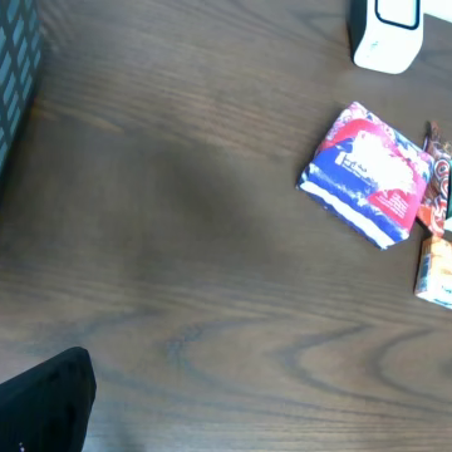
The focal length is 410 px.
Not the length, the width: how wide is the purple-and-red packet at <367, 171>? Answer in a sentence.
The purple-and-red packet at <367, 171> is roughly 5.3in across.

please estimate depth for the purple-and-red packet at <367, 171>
Answer in a sentence.
The depth of the purple-and-red packet at <367, 171> is 18.3in.

What's the camera depth reading for the white barcode scanner at <387, 20>? Answer in a sentence.
The camera sees the white barcode scanner at <387, 20> at a depth of 20.6in.

